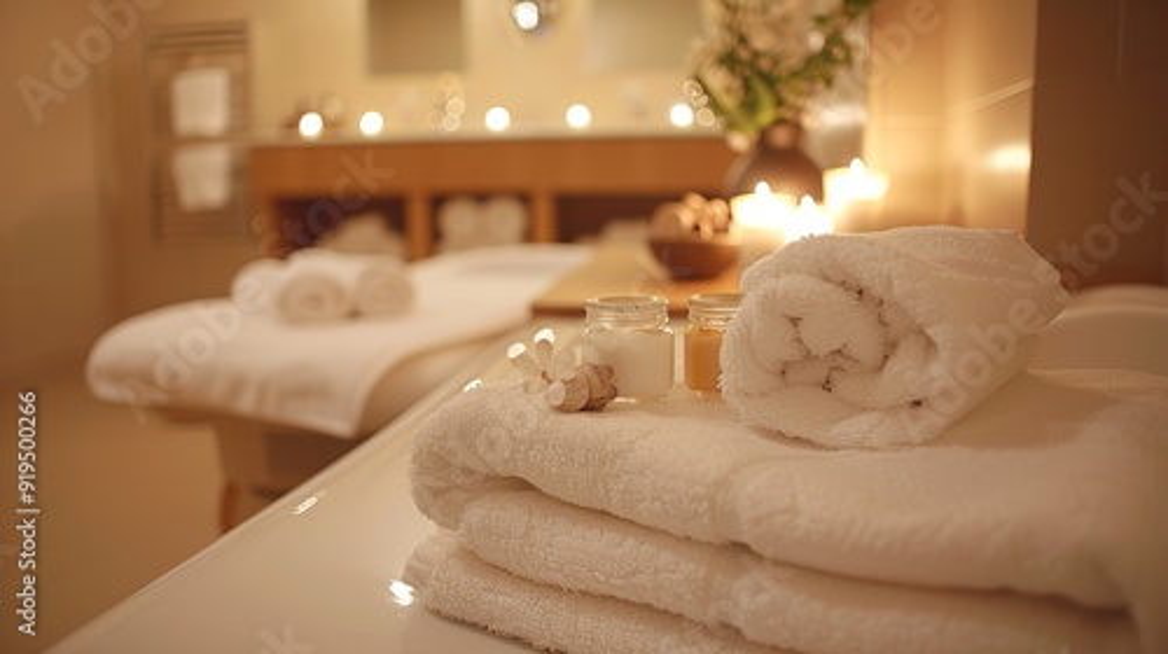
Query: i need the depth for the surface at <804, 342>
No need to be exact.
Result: From the viewpoint of this photo, the surface at <804, 342> is 1.3m away.
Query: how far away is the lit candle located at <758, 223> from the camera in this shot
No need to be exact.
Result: As far as I can tell, the lit candle located at <758, 223> is 2.2m from the camera.
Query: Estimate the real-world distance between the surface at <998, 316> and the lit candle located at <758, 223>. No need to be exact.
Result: Measured point to point, the surface at <998, 316> and the lit candle located at <758, 223> are 0.9m apart.
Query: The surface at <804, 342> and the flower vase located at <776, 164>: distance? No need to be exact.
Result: Measured in 3D, the distance from the surface at <804, 342> to the flower vase located at <776, 164> is 1.1m.
